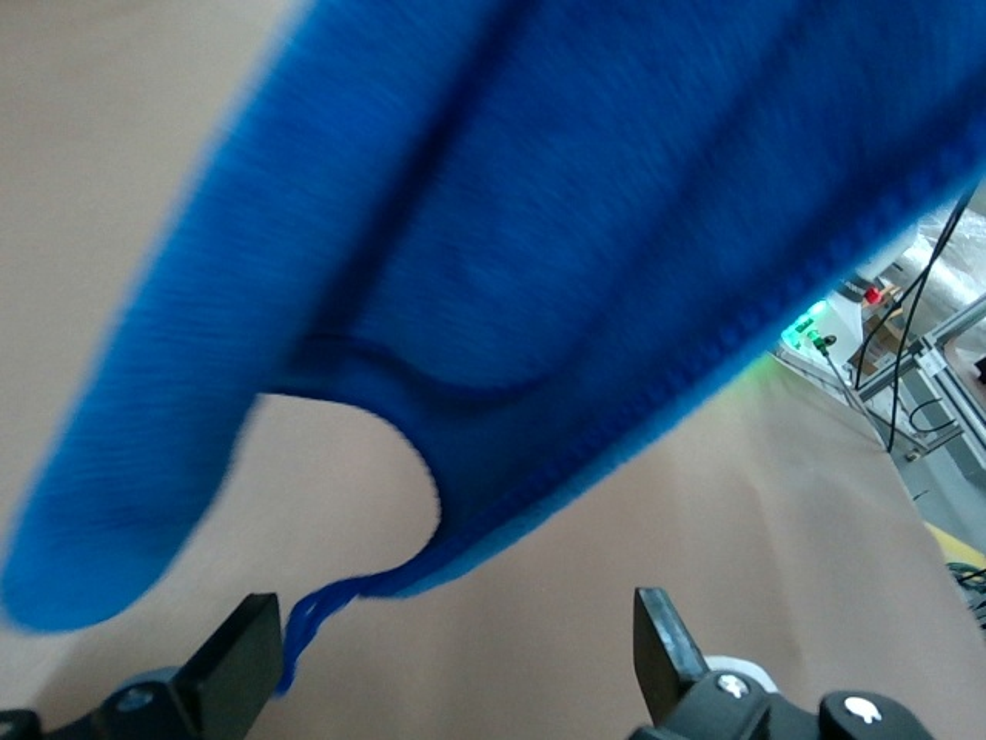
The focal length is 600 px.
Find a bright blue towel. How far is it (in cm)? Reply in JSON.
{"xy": [509, 227], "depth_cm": 14.6}
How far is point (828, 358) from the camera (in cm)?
92.1
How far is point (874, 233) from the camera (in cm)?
11.7
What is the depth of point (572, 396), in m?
0.158
